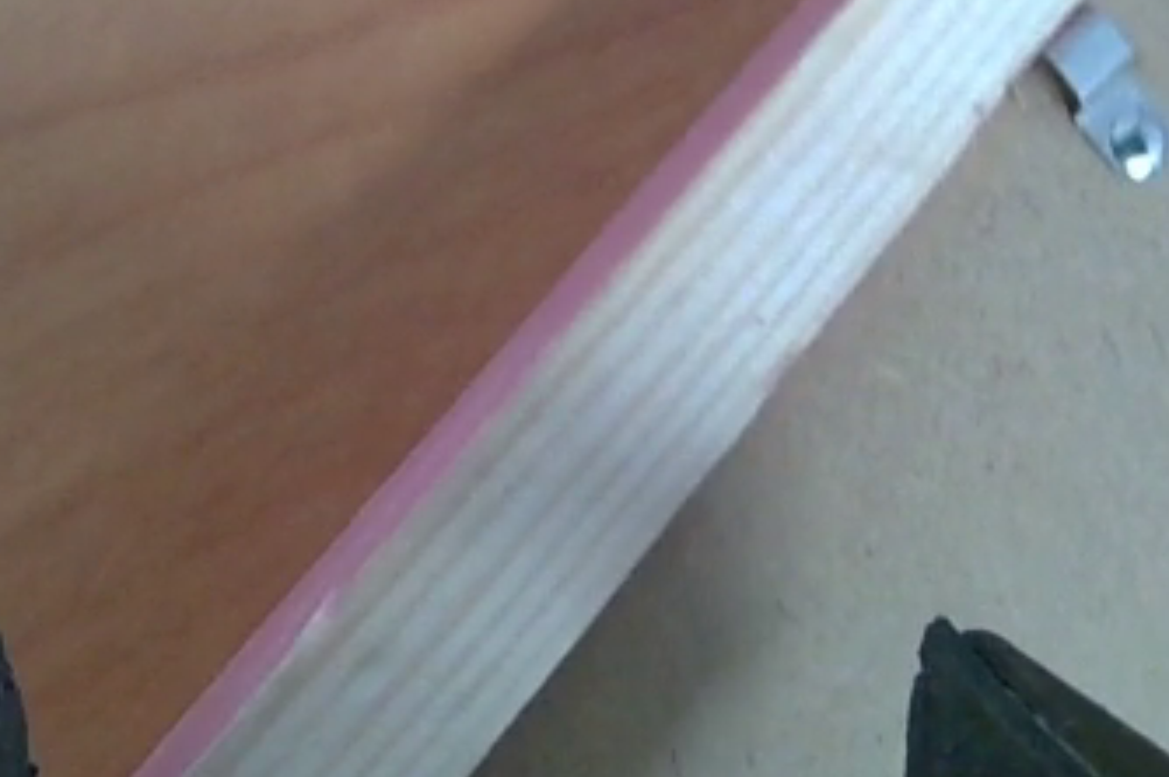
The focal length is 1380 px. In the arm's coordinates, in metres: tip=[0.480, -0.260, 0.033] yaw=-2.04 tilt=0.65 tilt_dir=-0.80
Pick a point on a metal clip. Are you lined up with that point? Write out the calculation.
Metal clip: pixel (1097, 61)
Where the gripper would land if lowered straight down: (444, 704)
Gap right in the image ≈ 0.066 m
Gap up in the image ≈ 0.055 m
Image right, in the arm's axes = (cos(yaw), sin(yaw)) = (cos(-2.04), sin(-2.04)) = (-0.452, -0.892)
Image up, in the arm's axes = (-sin(yaw), cos(yaw)) = (0.892, -0.452)
Move = gap right · image right + gap up · image up = 0.066 · (-0.452, -0.892) + 0.055 · (0.892, -0.452) = (0.019, -0.084) m
Target = tip + move = (0.480, -0.260) + (0.019, -0.084) = (0.499, -0.344) m
Distance to move = √(0.019² + (-0.084)²) = 0.086 m
Lined up (within 0.02 m)? 0.086 ≥ 0.02, so no
